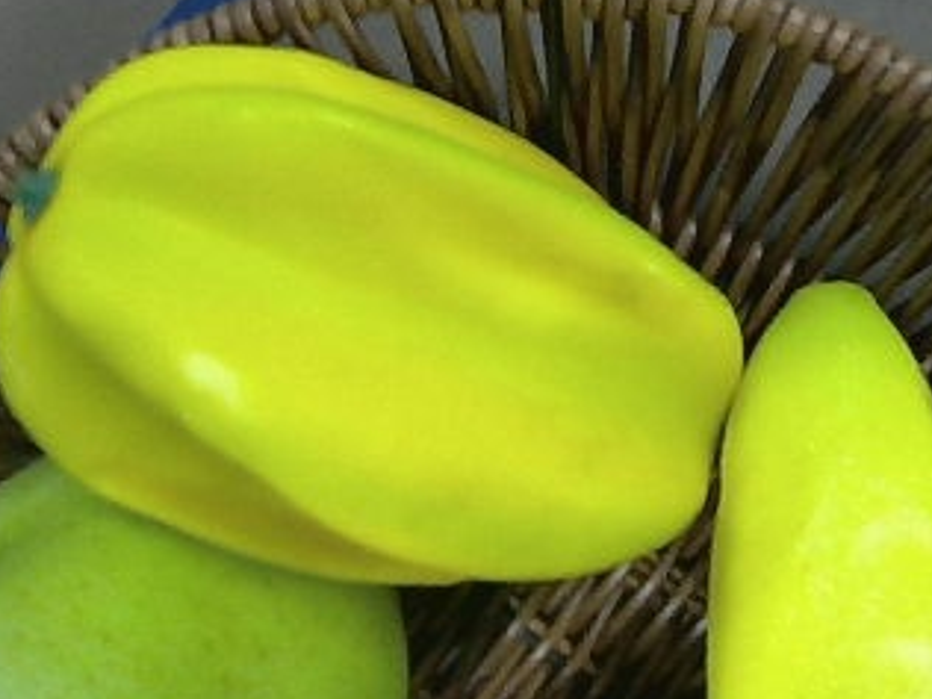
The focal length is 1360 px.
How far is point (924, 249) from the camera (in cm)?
21.2
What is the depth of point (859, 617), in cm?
16.9
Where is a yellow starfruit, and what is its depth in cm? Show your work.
Position in the image: (317, 320)
Edge pixels: (15, 204), (709, 461)
Size in pixels = sqrt((709 - 15)^2 + (461 - 204)^2) = 740 px
Physical size ≈ 9.5 cm
Depth = focal length * physical size / size in pixels = 1360 * 9.5 / 740 = 17.5 cm
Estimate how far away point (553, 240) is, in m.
0.174
